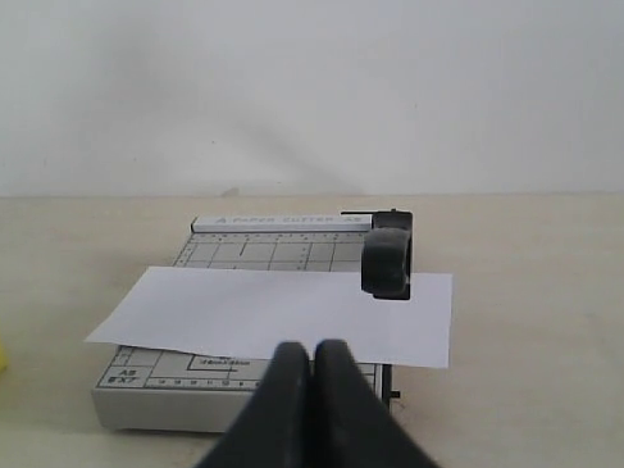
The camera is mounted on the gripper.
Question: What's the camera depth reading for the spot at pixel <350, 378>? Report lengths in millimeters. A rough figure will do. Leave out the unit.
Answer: 100

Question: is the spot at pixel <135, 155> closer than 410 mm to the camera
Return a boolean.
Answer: false

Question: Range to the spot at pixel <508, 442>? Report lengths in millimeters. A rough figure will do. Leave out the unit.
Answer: 380

